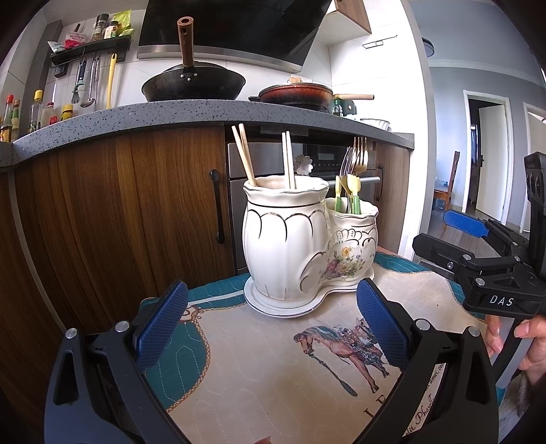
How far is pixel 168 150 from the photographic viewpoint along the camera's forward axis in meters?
0.331

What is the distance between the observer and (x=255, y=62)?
2.820 ft

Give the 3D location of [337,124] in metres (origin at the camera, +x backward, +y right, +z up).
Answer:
(-0.512, 0.186, 0.275)

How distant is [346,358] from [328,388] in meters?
0.040

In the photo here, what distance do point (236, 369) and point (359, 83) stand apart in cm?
147.1

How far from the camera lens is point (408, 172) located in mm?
960

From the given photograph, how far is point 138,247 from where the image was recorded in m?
0.343

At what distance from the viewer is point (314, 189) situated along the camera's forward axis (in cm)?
17.9

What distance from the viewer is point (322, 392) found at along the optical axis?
0.134 metres

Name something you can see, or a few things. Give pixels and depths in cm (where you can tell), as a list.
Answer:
- doorway [488, 150]
- quilted horse-print cloth [273, 369]: 16.3 cm
- white ceramic double utensil holder [307, 246]: 18.6 cm

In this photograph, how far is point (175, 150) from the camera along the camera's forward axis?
0.338 meters

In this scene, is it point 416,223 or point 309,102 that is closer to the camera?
point 309,102

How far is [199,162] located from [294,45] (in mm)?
1003

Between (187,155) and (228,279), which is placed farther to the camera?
(187,155)

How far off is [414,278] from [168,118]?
0.483 metres

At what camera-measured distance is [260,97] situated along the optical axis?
78.2 centimetres

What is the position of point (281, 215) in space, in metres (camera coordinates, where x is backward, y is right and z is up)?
(-0.180, 0.009, 0.007)

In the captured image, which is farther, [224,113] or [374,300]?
[224,113]
